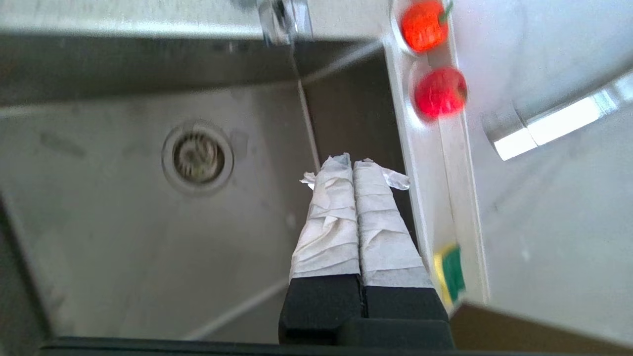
Query: Say which is nearer to the lens: the surface at (258, 178) or the surface at (169, 91).
Result: When the surface at (258, 178) and the surface at (169, 91) are compared by distance to the camera, the closer is the surface at (169, 91).
Query: depth check: the surface at (484, 225) beyond the surface at (181, 53)? (Y/N)
Result: Y
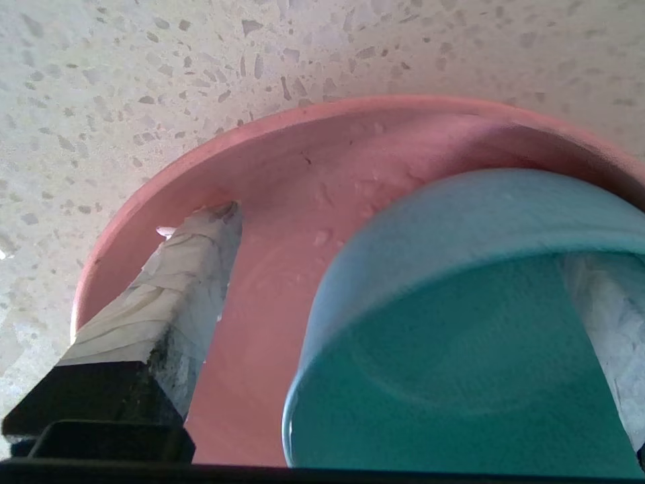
Query: Say which is nearer to the lens: the surface at (357, 73) or the surface at (106, 351).
Result: When the surface at (357, 73) and the surface at (106, 351) are compared by distance to the camera, the closer is the surface at (106, 351).
